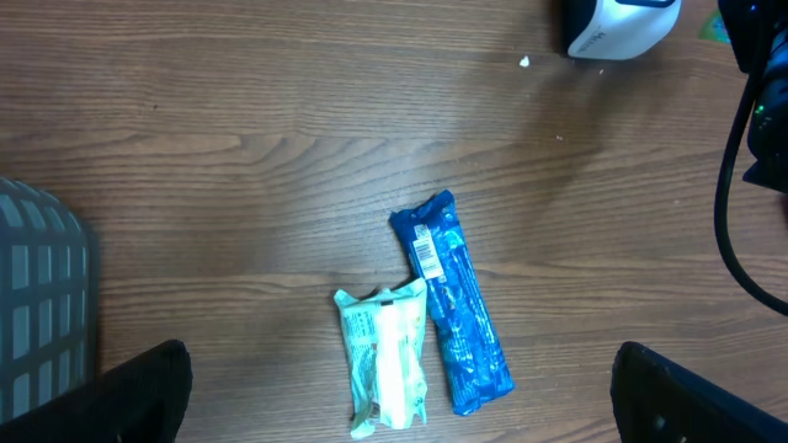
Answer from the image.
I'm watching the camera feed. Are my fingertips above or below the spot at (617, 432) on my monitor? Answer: above
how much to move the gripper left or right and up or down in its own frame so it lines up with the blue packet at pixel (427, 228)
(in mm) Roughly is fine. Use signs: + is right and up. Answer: [28, -87]
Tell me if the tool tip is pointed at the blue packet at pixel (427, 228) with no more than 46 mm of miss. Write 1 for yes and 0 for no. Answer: 0
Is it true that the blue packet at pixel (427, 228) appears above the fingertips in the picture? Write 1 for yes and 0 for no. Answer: 1
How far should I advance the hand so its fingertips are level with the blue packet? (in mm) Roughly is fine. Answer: 243
